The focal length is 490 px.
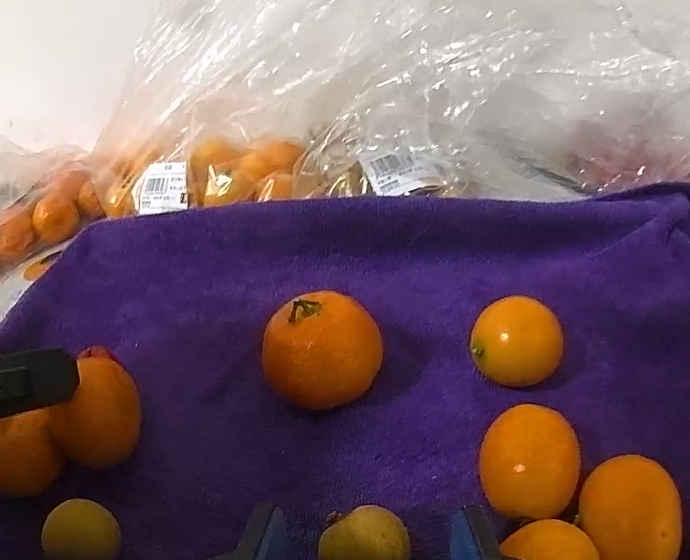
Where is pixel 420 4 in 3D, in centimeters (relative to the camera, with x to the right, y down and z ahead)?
(4.1, -16.8, 26.0)

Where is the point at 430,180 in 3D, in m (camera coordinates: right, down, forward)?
(0.047, -0.057, 0.272)

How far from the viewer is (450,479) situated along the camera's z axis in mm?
148

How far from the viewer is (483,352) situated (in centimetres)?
17.2

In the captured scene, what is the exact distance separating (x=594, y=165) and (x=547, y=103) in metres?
0.047

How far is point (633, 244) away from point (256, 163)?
8.88 inches

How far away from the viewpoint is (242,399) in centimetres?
18.8

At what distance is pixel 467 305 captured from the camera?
215 millimetres

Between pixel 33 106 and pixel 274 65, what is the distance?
0.879 feet

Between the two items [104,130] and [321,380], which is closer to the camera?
[321,380]

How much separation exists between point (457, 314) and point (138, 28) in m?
0.346

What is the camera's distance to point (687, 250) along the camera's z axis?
18.4 centimetres

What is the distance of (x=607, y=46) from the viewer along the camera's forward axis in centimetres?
19.2

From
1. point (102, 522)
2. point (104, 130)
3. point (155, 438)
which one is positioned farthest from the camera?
point (104, 130)

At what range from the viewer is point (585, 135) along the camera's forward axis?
0.235 m

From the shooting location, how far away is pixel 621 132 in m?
0.225

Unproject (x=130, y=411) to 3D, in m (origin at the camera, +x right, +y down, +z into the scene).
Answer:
(-0.079, 0.045, 0.163)

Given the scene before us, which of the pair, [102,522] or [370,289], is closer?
[102,522]

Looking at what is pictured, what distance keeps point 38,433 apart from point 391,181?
214 mm

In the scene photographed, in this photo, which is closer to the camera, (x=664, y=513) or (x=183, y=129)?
(x=664, y=513)

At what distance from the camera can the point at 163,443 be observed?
175 mm

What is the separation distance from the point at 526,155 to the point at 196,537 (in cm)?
24.7

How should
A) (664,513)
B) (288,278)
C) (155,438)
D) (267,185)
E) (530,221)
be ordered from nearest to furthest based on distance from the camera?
(664,513) → (155,438) → (530,221) → (288,278) → (267,185)
